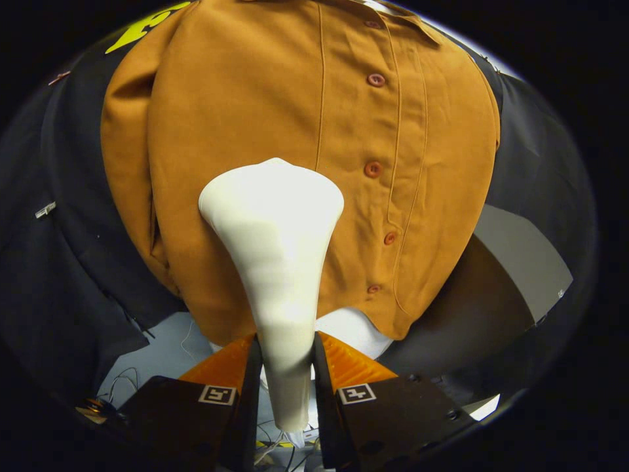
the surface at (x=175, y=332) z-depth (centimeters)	64
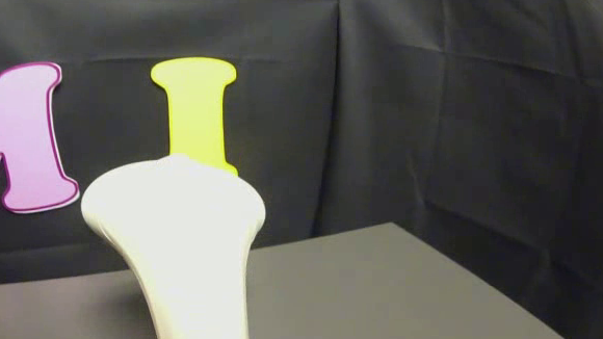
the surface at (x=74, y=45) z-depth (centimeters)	49
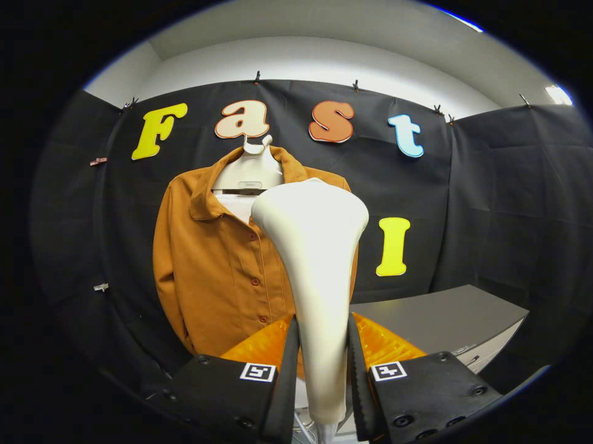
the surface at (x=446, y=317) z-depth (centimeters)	35
